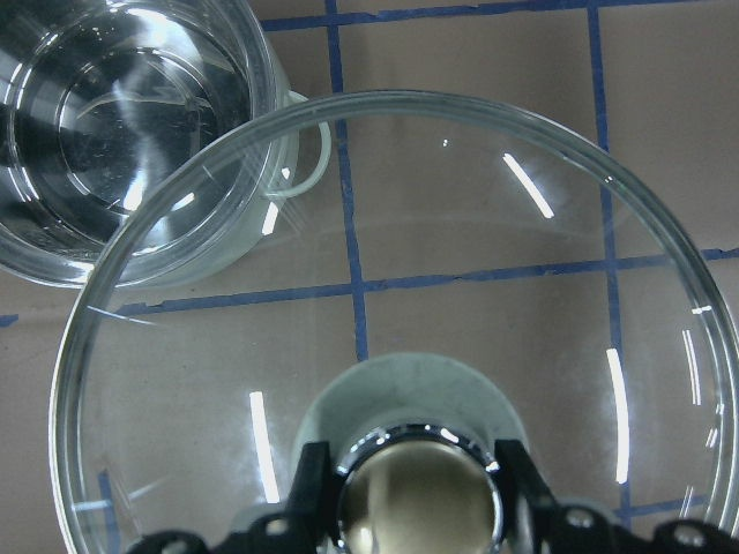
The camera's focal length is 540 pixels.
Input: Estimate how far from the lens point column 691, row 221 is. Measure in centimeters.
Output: Approximately 49.9 cm
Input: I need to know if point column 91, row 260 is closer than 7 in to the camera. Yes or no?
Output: No
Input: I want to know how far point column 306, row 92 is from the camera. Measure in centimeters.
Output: Approximately 47.7 cm
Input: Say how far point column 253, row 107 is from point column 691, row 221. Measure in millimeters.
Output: Approximately 407 mm
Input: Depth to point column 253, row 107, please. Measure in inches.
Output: Approximately 14.0 in
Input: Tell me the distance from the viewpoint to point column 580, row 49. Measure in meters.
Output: Approximately 0.487 m
